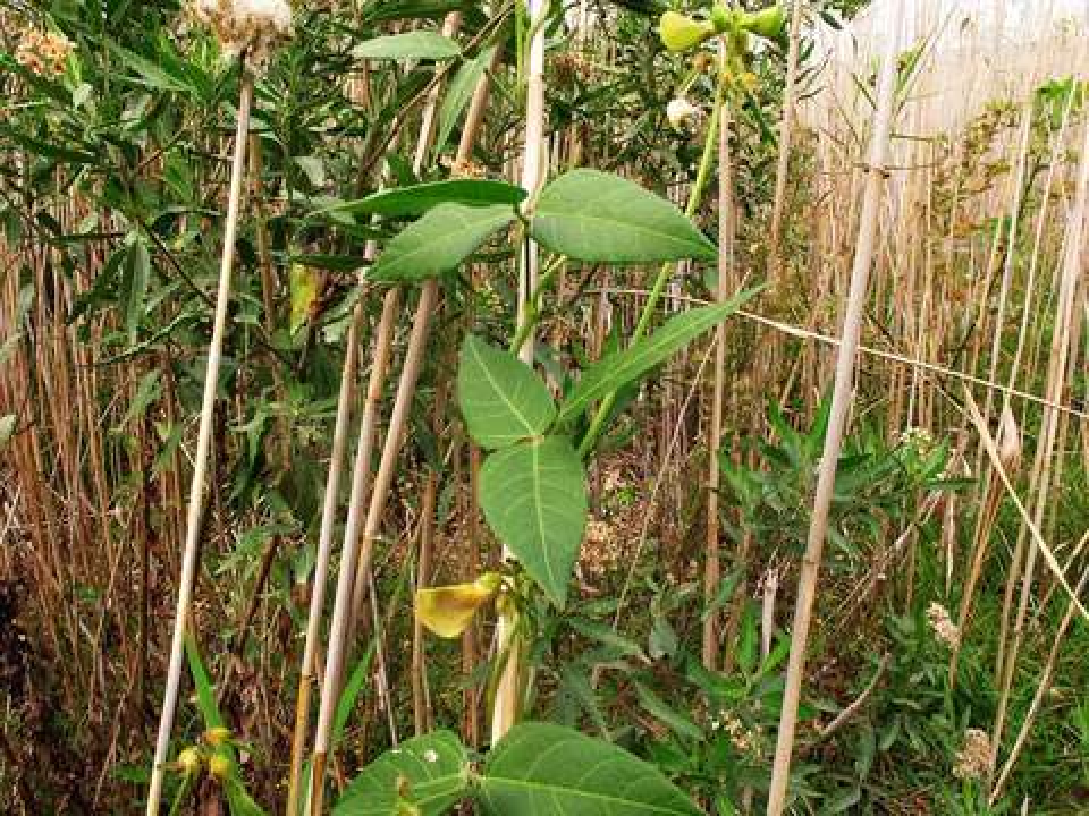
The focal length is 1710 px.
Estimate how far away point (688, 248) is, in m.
0.564
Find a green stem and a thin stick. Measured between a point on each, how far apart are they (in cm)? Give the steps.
Green stem: pixel (670, 264), depth: about 62.6 cm
Thin stick: pixel (718, 400), depth: about 100.5 cm
Difference in the image plane: about 7.4 cm
Depth difference = 100.5 - 62.6 = 37.9 cm
Total distance = sqrt(difference in the image plane^2 + depth difference^2) = sqrt(7.4^2 + 37.9^2) = 38.6 cm
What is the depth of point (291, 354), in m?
0.919
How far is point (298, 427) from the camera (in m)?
0.910
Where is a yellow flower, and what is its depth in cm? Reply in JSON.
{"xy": [454, 604], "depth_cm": 61.6}
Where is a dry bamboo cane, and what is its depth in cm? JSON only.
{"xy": [382, 488], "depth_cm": 71.7}
